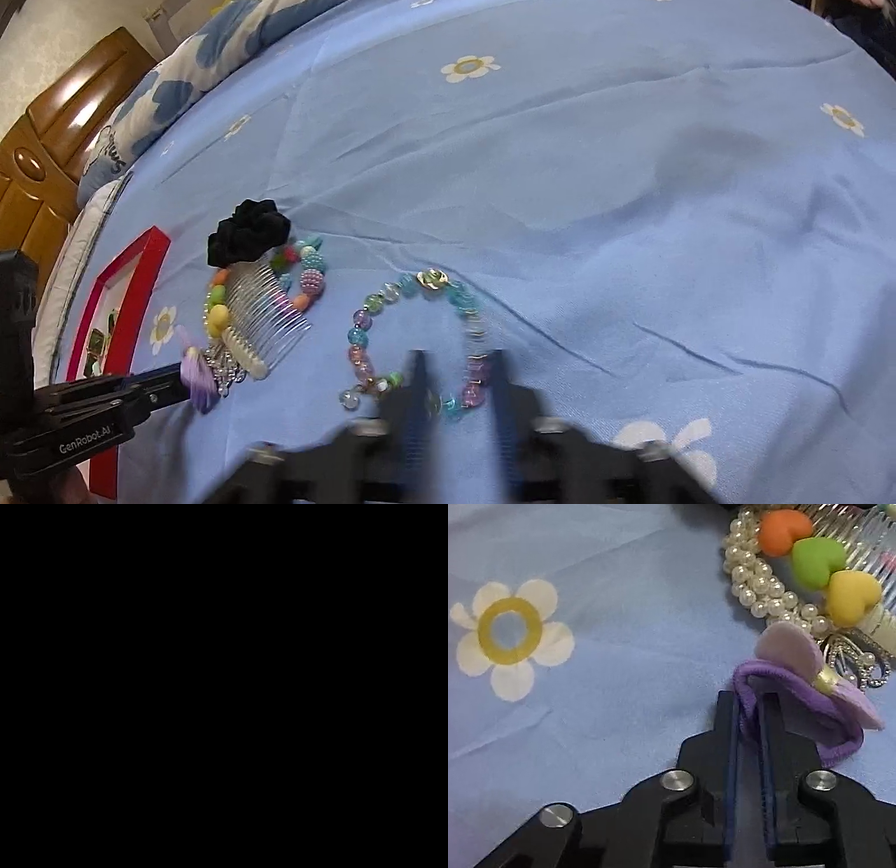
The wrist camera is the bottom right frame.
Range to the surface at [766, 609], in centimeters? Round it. 13
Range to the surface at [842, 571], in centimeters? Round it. 12
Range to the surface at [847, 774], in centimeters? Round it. 12
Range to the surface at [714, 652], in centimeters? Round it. 13
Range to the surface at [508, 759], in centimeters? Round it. 12
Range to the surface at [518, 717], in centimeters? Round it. 13
